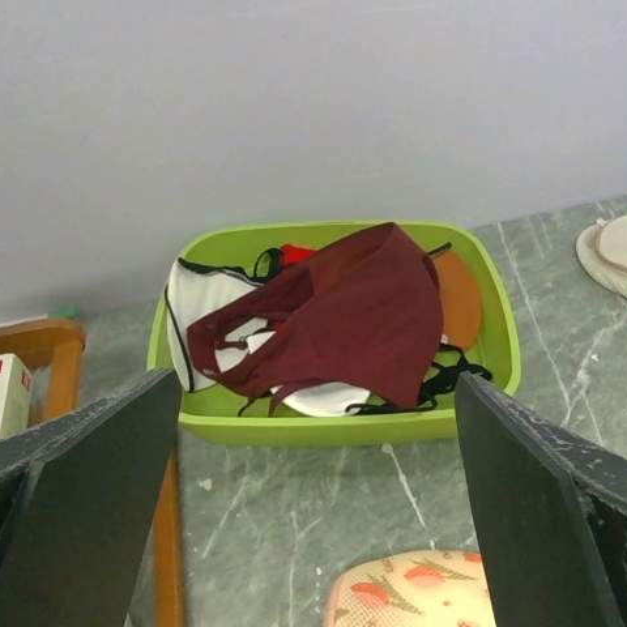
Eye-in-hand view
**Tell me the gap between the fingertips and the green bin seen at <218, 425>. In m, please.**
0.360 metres

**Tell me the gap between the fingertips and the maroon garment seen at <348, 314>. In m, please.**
0.410 metres

